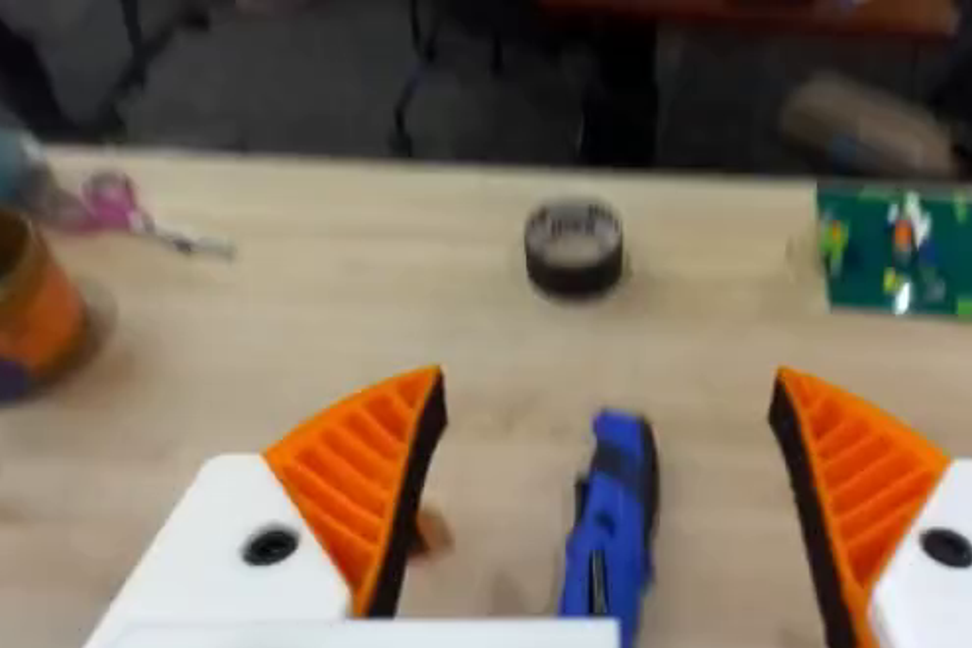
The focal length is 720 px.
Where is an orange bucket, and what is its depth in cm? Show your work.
Location: (20, 336)
Endpoints: (19, 215), (19, 397)
Size in pixels = 397 - 215 = 182 px
True size: about 14.0 cm
Distance from the camera = focal length * true size / size in pixels = 720 * 14.0 / 182 = 55.4 cm
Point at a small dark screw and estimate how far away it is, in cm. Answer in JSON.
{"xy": [273, 540], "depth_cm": 12.3}
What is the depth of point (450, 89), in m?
2.465
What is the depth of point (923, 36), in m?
1.162
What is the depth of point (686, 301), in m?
0.617
